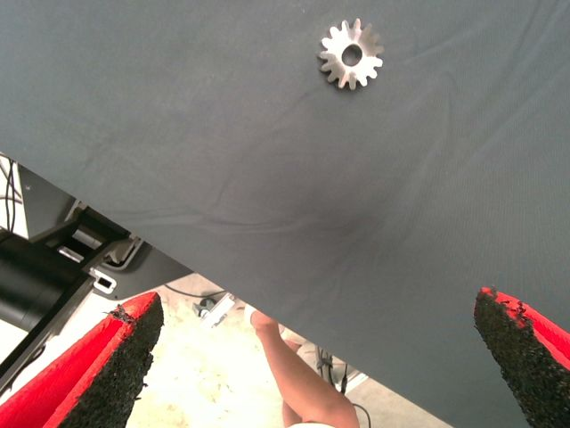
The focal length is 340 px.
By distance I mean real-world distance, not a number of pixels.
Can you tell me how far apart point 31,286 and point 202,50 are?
18.27 inches

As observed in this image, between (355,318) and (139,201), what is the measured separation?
26.8 centimetres

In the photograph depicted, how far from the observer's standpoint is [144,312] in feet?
0.276

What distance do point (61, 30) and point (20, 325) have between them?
0.447 m

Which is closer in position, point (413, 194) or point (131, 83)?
point (131, 83)

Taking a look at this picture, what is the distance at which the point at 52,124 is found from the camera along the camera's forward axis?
29.7cm

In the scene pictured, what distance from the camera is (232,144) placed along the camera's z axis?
1.025 ft

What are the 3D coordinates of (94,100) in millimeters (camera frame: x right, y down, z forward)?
(-168, -93, 290)

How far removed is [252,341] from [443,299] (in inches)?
46.71

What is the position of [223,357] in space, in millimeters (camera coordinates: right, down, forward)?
(-289, 633, 1457)

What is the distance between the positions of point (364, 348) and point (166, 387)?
1.414 m

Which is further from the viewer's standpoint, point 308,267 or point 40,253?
point 40,253

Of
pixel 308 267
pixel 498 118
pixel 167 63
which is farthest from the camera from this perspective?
pixel 308 267

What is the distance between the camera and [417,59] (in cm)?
28.7

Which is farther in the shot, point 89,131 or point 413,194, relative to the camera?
point 413,194

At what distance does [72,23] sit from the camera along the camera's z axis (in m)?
0.267

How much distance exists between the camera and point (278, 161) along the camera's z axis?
1.051 ft

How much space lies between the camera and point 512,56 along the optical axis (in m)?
0.287

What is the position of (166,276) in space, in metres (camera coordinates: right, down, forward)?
(-0.356, 0.193, 0.974)

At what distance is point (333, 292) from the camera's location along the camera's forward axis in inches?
14.97

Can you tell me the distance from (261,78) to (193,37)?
0.205ft

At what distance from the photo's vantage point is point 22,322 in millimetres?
500

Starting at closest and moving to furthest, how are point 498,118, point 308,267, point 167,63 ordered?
1. point 167,63
2. point 498,118
3. point 308,267
